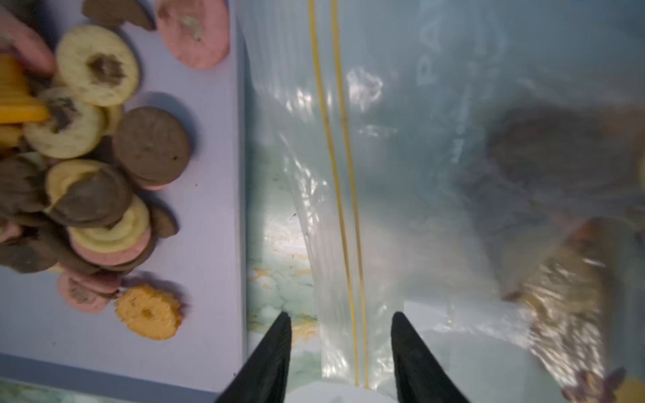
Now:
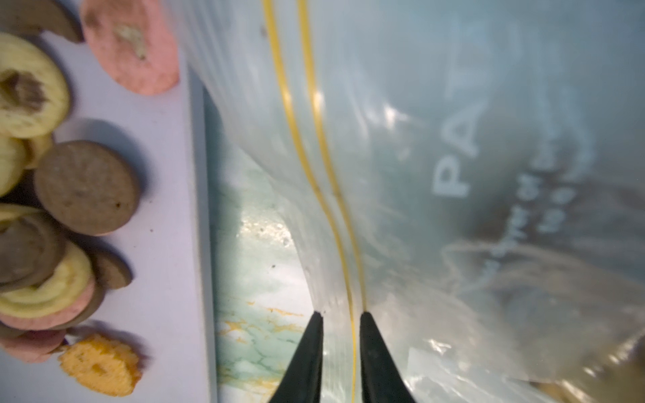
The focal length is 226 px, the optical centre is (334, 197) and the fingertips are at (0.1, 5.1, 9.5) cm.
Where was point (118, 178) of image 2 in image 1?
[176, 136]
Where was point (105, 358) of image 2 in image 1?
[153, 301]
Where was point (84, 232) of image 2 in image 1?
[146, 187]
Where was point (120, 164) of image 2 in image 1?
[178, 125]
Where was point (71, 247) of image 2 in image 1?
[135, 197]
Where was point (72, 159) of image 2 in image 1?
[143, 120]
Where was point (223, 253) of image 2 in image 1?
[253, 205]
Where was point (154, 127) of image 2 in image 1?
[204, 95]
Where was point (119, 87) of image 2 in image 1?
[179, 63]
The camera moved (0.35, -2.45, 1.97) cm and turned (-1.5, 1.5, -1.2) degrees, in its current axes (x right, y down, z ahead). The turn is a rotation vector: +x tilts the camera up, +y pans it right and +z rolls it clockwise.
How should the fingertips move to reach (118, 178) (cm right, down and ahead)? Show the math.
Same point in image 1: (176, 136)
Lens distortion: small
Without the rotation = (176, 136) rotated by (1.5, -1.5, 1.2) degrees = (167, 125)
Disparity in y = 125 - 178 = -53 px
Pixels from centre = 125 - 197 = -72 px
Depth = (focal length * move down - pixels from centre * move ahead) / disparity = (226 * (-2.45) - (-72) * 1.97) / (-53) = (-553.7 - (-141.84)) / (-53) = -411.86 / (-53) = 7.8 cm
Right of the camera = (x - centre x) * depth / focal length = (118 - 334) * 7.8 / 226 = -7.5 cm
Down from the camera = (y - centre y) * depth / focal length = (178 - 197) * 7.8 / 226 = -0.7 cm
Offset = (right, down, depth) - fingertips = (-7.5, -0.7, 7.8) - (0.1, 5.1, 9.5) = (-7.6, -5.8, -1.7) cm
Is that point where the fingertips would close? no
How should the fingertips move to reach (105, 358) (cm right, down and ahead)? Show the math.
Same point in image 1: (153, 301)
Lens distortion: small
Without the rotation = (153, 301) rotated by (1.5, -1.5, 1.2) degrees = (143, 292)
Disparity in y = 292 - 358 = -66 px
Pixels from centre = 292 - 197 = 95 px
Depth = (focal length * move down - pixels from centre * move ahead) / disparity = (226 * (-2.45) - 95 * 1.97) / (-66) = (-553.7 - 187.15) / (-66) = -740.85 / (-66) = 11.2 cm
Right of the camera: about -11.5 cm
Down from the camera: about 7.4 cm
Offset = (right, down, depth) - fingertips = (-11.5, 7.4, 11.2) - (0.1, 5.1, 9.5) = (-11.6, 2.3, 1.7) cm
Is that point where the fingertips would close? no
